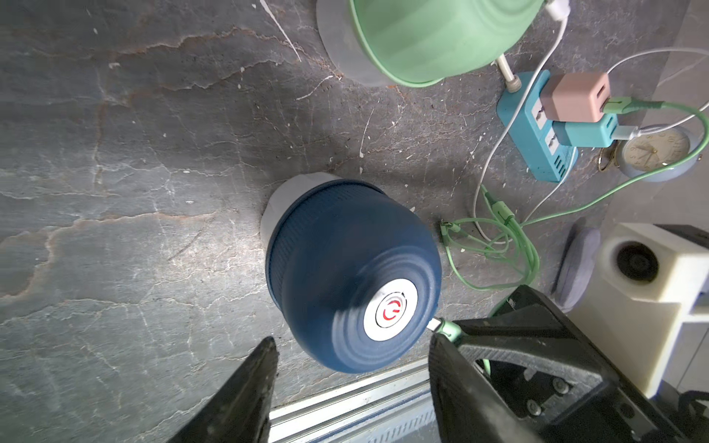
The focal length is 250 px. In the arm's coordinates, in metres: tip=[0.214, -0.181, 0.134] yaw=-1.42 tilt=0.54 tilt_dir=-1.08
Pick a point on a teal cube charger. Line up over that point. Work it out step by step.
Teal cube charger: pixel (574, 134)
Spot straight below the gripper: (342, 334)
Gap right in the picture ≈ 0.323 m
Gap up in the picture ≈ 0.070 m
Picture right, in the arm's axes = (cos(yaw), sin(yaw)) = (cos(-1.42), sin(-1.42)) = (0.150, -0.989)
Picture up, in the arm's axes = (-sin(yaw), cos(yaw)) = (0.989, 0.150)
Move = gap right · picture right + gap up · picture up = 0.323 · (0.150, -0.989) + 0.070 · (0.989, 0.150) = (0.118, -0.309) m
Target = tip + move = (0.214, -0.181) + (0.118, -0.309) = (0.332, -0.490) m
Distance to move = √(0.118² + (-0.309)²) = 0.331 m
Lined up to begin with (within 0.02 m)? 0.331 ≥ 0.02, so no
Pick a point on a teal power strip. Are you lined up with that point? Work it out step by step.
Teal power strip: pixel (545, 154)
Spot straight below the gripper: (342, 334)
Gap right in the picture ≈ 0.317 m
Gap up in the picture ≈ 0.048 m
Picture right, in the arm's axes = (cos(yaw), sin(yaw)) = (cos(-1.42), sin(-1.42)) = (0.150, -0.989)
Picture up, in the arm's axes = (-sin(yaw), cos(yaw)) = (0.989, 0.150)
Move = gap right · picture right + gap up · picture up = 0.317 · (0.150, -0.989) + 0.048 · (0.989, 0.150) = (0.095, -0.306) m
Target = tip + move = (0.214, -0.181) + (0.095, -0.306) = (0.309, -0.487) m
Distance to move = √(0.095² + (-0.306)²) = 0.320 m
Lined up (within 0.02 m)? 0.320 ≥ 0.02, so no
